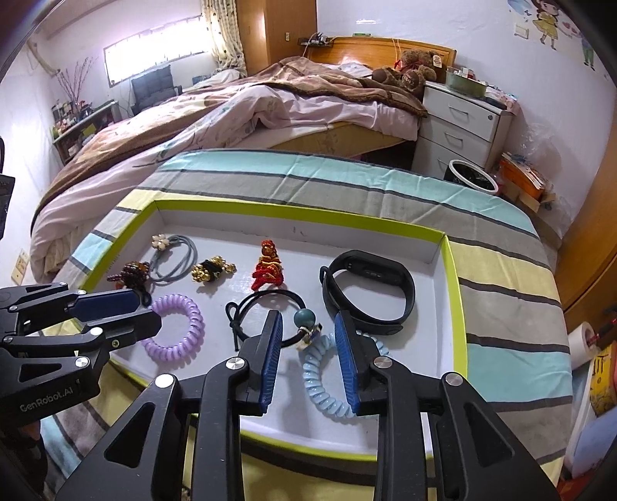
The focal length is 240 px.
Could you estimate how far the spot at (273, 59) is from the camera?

Estimated at 160.8 cm.

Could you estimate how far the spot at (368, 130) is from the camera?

Estimated at 85.6 cm.

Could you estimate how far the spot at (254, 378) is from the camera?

Estimated at 7.4 cm.

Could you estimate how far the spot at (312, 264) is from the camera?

Estimated at 18.2 cm.

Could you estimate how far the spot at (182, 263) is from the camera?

Estimated at 18.3 cm.

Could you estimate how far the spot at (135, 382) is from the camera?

Estimated at 11.9 cm.

